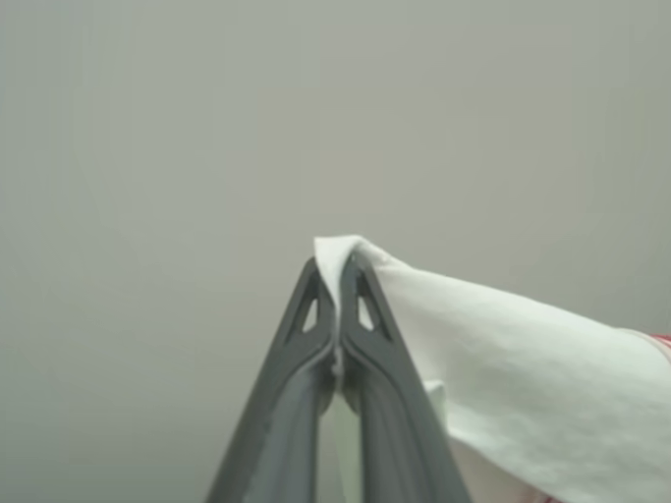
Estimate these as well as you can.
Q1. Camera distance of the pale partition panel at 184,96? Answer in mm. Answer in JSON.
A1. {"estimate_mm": 523}

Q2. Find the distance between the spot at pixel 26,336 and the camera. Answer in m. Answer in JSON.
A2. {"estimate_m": 0.567}

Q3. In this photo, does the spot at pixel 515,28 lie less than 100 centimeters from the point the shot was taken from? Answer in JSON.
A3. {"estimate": true}

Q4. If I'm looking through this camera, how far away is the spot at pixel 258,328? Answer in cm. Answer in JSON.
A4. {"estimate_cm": 63.9}

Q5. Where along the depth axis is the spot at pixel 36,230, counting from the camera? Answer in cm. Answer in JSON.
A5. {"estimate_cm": 53.0}

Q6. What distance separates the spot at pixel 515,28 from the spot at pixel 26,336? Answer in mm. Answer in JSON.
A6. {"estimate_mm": 710}

